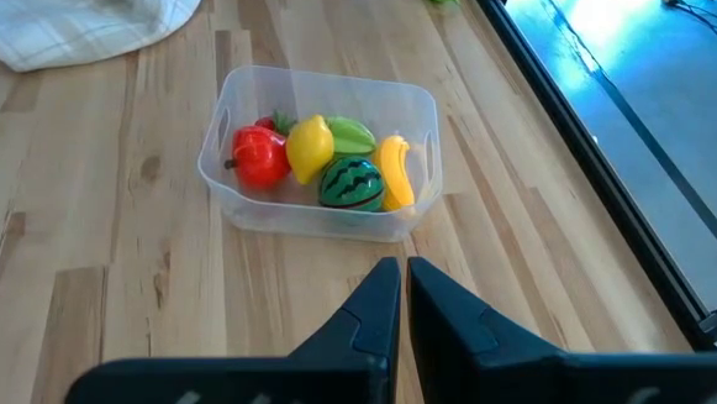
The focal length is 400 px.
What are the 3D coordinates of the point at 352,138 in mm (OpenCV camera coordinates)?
(-6, -63, 402)

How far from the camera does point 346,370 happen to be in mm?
35

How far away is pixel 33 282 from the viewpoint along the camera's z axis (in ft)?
1.079

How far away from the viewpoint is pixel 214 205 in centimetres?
38.9

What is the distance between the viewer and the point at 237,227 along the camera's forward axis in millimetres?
378

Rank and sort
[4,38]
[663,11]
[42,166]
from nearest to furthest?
[42,166] → [4,38] → [663,11]

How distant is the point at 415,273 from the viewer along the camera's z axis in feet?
0.319

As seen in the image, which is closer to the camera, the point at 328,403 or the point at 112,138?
the point at 328,403

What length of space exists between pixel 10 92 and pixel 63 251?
0.726ft

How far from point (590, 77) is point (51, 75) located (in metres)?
2.700

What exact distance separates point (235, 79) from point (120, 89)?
0.164m

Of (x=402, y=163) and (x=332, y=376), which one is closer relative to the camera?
(x=332, y=376)

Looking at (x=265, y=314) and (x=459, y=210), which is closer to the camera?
(x=265, y=314)

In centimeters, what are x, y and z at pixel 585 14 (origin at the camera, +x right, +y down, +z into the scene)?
(163.7, -135.3, 283.5)

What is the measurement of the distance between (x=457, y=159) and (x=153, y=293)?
13.15 inches

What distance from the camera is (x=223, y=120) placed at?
1.235 feet

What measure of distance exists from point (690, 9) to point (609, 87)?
1.437 metres

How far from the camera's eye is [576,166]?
47.9cm

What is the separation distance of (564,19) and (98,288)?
3243mm

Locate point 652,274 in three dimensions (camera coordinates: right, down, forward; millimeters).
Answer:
(298, 74, 395)

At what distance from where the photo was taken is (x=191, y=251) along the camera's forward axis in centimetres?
36.0

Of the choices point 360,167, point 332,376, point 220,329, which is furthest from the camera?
point 360,167

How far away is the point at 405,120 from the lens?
0.433m
